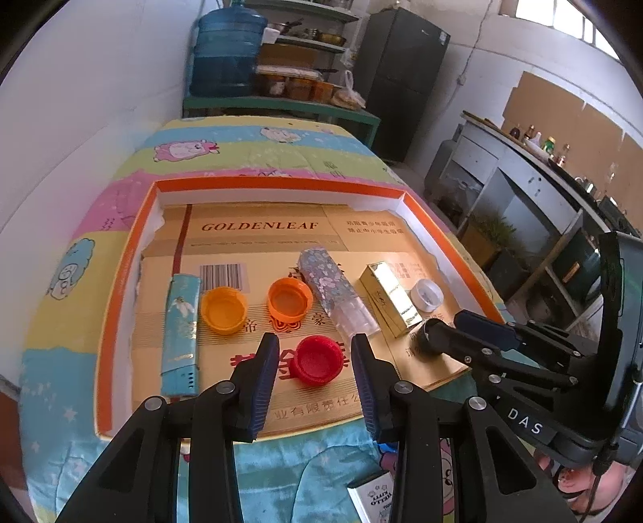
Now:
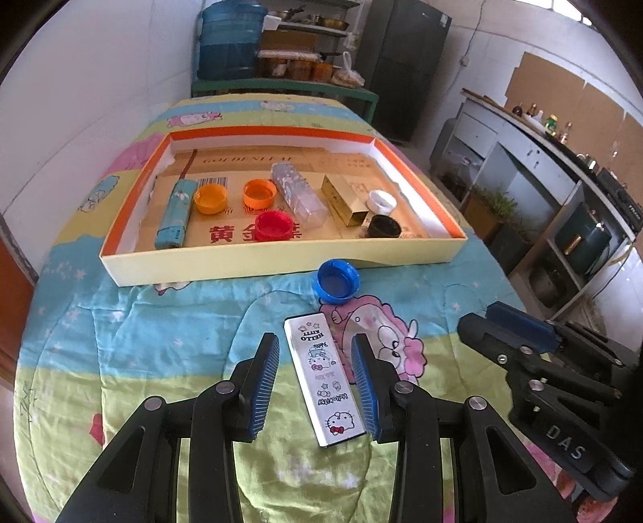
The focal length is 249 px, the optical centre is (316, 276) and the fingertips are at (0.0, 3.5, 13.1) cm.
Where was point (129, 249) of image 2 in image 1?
[126, 390]
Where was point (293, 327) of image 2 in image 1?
[361, 495]
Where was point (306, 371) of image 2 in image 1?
out of view
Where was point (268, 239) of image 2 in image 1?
[314, 383]
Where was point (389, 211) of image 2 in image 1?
[436, 307]
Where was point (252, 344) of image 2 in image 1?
[316, 508]
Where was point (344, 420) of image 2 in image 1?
out of view
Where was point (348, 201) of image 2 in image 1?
[397, 305]
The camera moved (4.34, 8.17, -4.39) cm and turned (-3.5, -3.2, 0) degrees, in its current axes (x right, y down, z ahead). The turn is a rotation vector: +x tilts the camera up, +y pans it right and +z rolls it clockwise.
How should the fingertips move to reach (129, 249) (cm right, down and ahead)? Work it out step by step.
Match in image 1: (126, 390)
Lens distortion: too large to triangulate
Depth by eye ≈ 15.6 cm
Right of the camera ≈ -15.0 cm
Down from the camera ≈ -2.1 cm
Offset = (right, down, depth) − fingertips = (-15.0, -2.1, 15.6) − (0.0, 3.5, 13.1) = (-15.0, -5.6, 2.5) cm
Is that point where the fingertips would close? no
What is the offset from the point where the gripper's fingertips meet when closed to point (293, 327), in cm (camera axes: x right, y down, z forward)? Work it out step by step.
Match in image 1: (361, 495)
Lens distortion: too large to triangulate
Depth by eye ≈ 14.2 cm
Right of the camera = (x − centre x) × depth / focal length = (293 − 316) × 14.2 / 249 = -1.3 cm
Down from the camera = (y − centre y) × depth / focal length = (327 − 276) × 14.2 / 249 = 2.9 cm
Offset = (right, down, depth) − fingertips = (-1.3, 2.9, 14.2) − (0.0, 3.5, 13.1) = (-1.3, -0.6, 1.1) cm
Is that point where the fingertips would close? maybe
